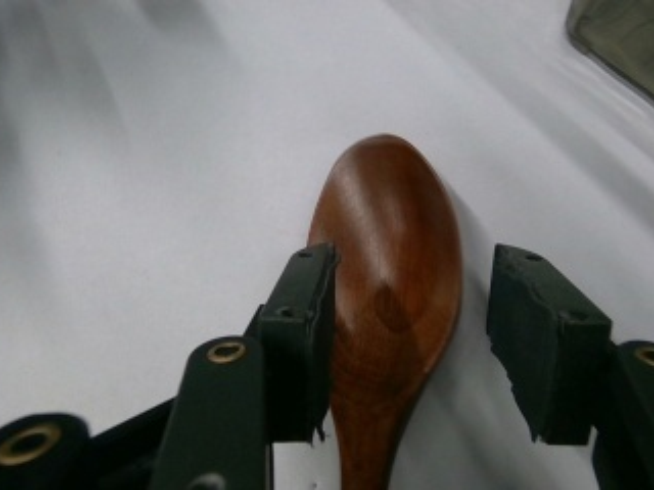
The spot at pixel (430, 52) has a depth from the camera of 15.1 cm.
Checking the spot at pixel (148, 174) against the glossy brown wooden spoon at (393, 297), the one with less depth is the glossy brown wooden spoon at (393, 297).
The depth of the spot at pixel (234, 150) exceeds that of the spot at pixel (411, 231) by 7.0 cm.
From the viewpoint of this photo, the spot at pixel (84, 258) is 14.7 cm away.
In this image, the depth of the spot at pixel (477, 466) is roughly 9.5 cm.
